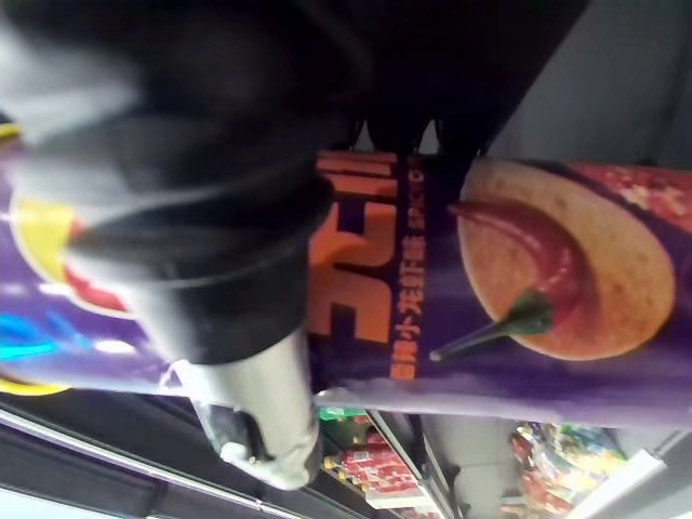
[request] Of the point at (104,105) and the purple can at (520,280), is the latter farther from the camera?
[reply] Yes
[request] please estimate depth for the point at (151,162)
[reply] About 4.5 centimeters
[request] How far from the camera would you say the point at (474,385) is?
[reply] About 7.5 centimeters
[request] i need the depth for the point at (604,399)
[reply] About 7.3 centimeters
